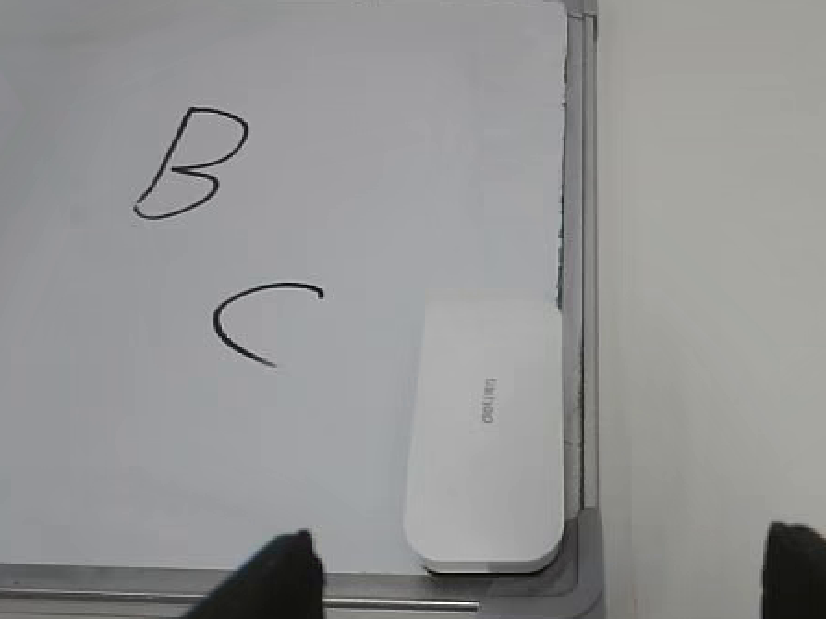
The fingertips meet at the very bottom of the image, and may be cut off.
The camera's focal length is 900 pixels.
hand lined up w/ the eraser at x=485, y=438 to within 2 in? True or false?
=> False.
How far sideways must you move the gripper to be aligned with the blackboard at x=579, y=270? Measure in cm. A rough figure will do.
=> 3 right
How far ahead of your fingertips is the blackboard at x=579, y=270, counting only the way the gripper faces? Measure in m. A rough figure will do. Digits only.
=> 0.34
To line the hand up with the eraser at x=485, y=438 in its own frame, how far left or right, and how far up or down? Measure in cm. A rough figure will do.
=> 2 left; 9 down
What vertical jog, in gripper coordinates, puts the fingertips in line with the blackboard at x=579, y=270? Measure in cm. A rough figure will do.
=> 5 down
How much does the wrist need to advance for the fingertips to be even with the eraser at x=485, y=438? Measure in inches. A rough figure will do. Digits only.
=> 9
